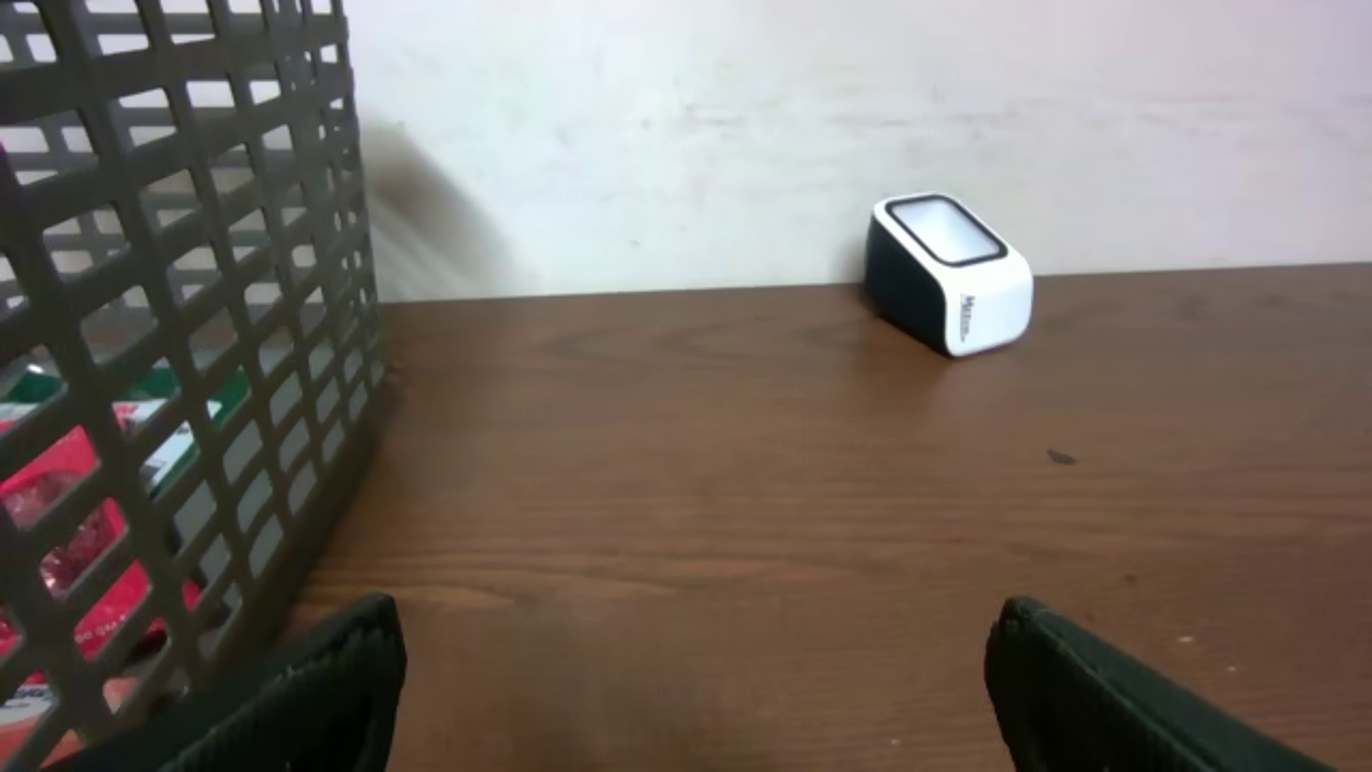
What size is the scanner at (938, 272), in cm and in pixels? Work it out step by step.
Real span ≈ 14.0 cm
Opposite edges: (868, 228), (1026, 327)
Span in pixels = √((1026 − 868)² + (327 − 228)²) = 186 px
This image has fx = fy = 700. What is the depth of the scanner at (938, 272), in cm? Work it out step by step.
Distance = focal length × real span ÷ span in pixels = 700 × 14.0 ÷ 186 = 52.7 cm
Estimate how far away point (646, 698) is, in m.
0.27
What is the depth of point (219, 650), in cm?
24.8
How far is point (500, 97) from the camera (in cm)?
53.5
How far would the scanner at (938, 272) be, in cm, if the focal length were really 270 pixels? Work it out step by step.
Distance = focal length × real span ÷ span in pixels = 270 × 14.0 ÷ 186 = 20.3 cm
